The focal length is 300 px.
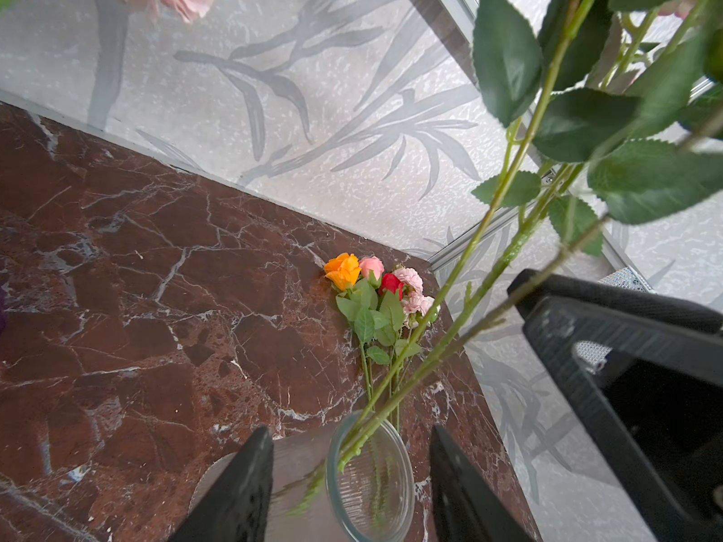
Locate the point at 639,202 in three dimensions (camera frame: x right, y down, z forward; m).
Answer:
(0.113, -0.026, 0.129)

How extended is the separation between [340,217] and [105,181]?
41.9 centimetres

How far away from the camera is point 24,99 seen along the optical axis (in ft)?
1.12

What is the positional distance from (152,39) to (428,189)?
53.4cm

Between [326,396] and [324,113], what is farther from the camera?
[324,113]

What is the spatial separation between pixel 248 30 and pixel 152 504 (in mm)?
479

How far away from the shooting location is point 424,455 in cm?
50.6

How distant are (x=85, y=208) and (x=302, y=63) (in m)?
0.32

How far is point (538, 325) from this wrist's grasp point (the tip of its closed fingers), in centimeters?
7.2

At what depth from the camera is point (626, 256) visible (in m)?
0.64

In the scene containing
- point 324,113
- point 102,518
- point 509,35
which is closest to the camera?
point 509,35

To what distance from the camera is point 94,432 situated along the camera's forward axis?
0.814 feet

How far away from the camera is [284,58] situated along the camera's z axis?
1.327 feet

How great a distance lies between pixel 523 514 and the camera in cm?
61.6

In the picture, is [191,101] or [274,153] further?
[274,153]

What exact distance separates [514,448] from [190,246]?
30.92 inches

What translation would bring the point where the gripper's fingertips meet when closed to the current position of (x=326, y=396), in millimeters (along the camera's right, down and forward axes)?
(-45, 115, 334)

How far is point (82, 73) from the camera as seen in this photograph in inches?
13.93

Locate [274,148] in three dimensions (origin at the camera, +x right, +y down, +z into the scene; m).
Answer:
(-0.147, -0.192, 0.506)

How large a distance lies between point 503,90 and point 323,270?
460mm

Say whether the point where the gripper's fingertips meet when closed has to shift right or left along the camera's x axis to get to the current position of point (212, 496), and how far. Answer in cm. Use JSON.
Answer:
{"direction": "left", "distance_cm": 2.8}

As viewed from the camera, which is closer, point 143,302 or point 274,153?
point 143,302

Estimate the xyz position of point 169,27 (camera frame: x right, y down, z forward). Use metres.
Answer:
(-0.224, -0.265, 0.344)

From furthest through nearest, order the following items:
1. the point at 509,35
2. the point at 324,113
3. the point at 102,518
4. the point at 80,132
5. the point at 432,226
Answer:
the point at 432,226
the point at 324,113
the point at 80,132
the point at 102,518
the point at 509,35

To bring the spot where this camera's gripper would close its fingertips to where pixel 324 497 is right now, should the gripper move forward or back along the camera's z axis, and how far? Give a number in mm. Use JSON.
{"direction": "forward", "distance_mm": 70}

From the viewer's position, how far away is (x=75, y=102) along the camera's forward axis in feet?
1.23

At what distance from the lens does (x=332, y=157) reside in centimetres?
55.5
